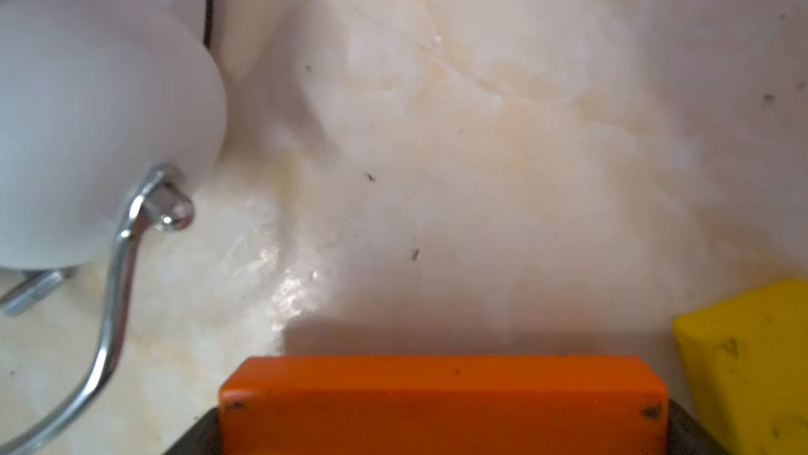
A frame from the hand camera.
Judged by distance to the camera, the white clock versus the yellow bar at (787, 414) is closer.
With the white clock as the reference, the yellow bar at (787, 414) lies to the right in the picture.
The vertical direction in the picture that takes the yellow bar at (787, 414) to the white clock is up.
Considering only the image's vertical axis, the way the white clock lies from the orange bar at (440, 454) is up.
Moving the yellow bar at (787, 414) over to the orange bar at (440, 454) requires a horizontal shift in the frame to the left.
